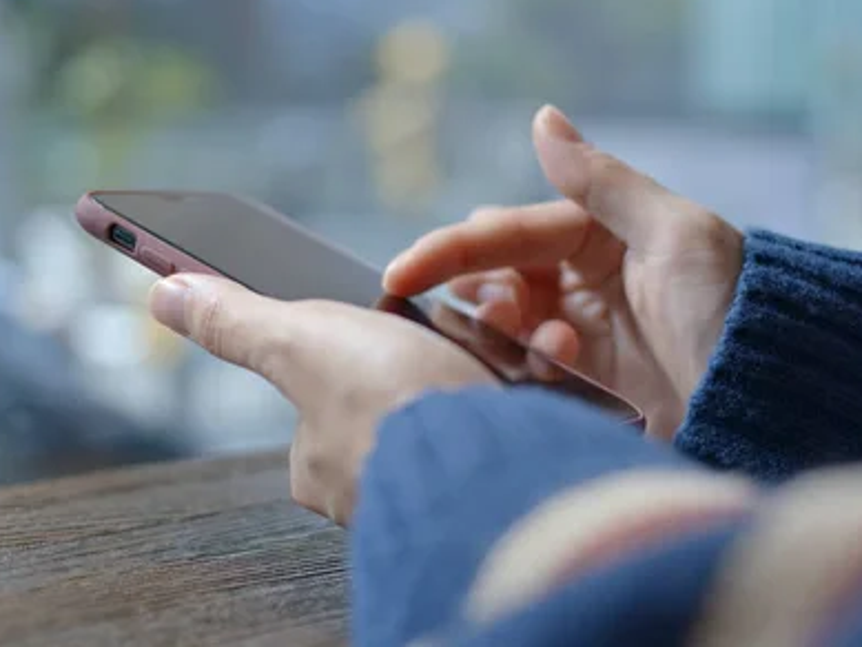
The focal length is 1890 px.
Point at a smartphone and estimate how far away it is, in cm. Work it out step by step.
Location: (306, 275)
Edges: (85, 196), (639, 413)
Span in the image = sqrt((639 - 85)**2 + (413 - 196)**2) = 595 px
True span ~ 14.5 cm
Distance from the camera = focal length * true span / span in the image = 1890 * 14.5 / 595 = 46.1 cm
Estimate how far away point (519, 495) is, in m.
0.321
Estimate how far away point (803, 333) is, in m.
0.444
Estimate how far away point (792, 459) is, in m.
0.432
